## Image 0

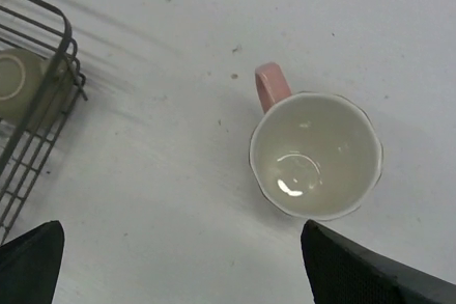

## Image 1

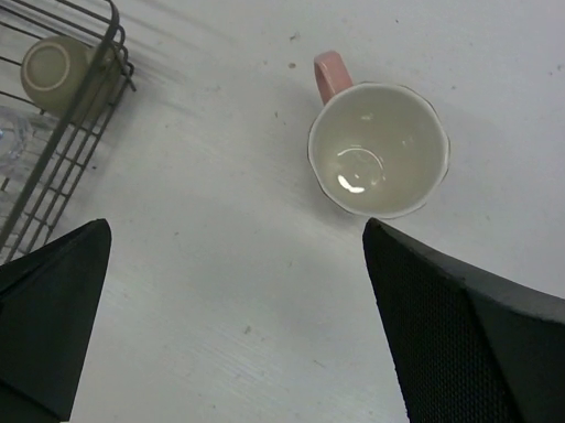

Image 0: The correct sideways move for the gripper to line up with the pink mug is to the right.
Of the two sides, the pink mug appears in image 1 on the right.
